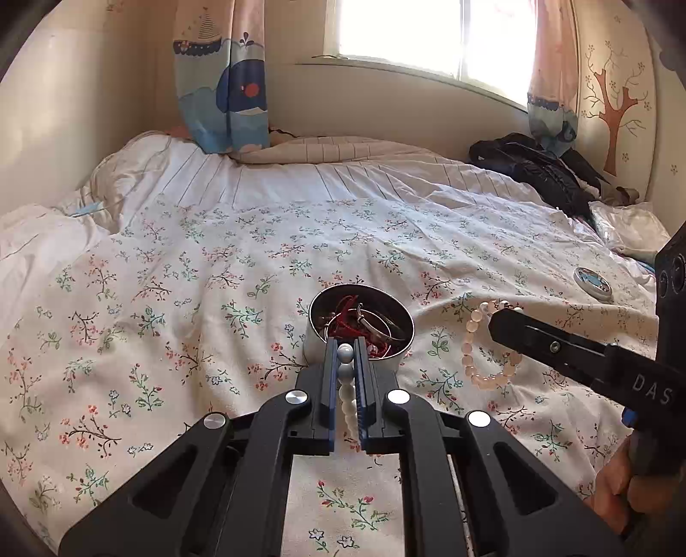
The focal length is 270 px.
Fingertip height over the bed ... 4 inches.
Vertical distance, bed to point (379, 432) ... 5 inches.
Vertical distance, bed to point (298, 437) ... 5 inches.
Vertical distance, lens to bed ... 8 inches.
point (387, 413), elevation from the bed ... 5 inches.
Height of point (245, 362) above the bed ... 0 inches.
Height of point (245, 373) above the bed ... 0 inches.
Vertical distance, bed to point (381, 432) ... 5 inches.
